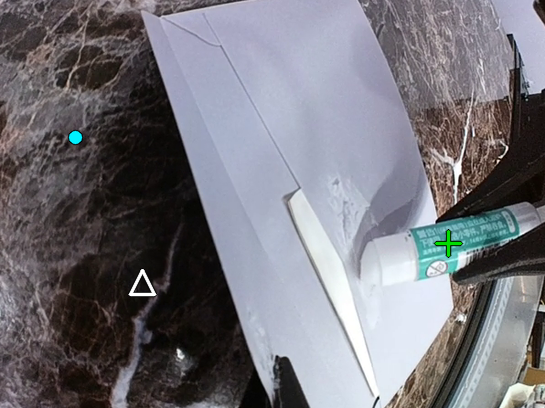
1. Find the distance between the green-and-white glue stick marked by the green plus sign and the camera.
Roughly 11.4 cm
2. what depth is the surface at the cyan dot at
Roughly 7.3 cm
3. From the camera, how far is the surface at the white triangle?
Roughly 8.4 cm
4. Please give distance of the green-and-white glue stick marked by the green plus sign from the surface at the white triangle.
Roughly 11.4 cm
